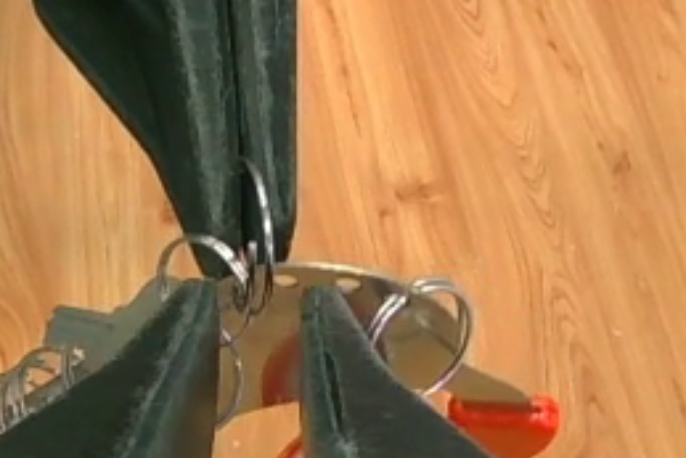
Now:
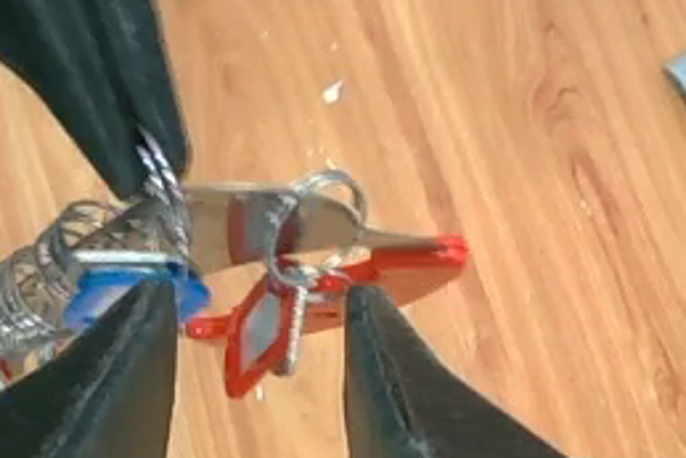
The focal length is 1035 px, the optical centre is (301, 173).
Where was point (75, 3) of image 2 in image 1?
moved
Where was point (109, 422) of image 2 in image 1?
on the gripper
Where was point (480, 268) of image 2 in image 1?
out of view
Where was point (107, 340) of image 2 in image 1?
on the gripper
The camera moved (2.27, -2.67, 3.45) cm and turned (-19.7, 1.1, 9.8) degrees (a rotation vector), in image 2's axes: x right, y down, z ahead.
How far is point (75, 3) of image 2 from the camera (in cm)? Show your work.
Match in image 1: it moved, so can't triangulate
Depth by eye ≈ 16.2 cm
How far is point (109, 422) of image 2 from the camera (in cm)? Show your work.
Match in image 1: it moves with the camera, so can't triangulate
Depth by eye ≈ 9.7 cm
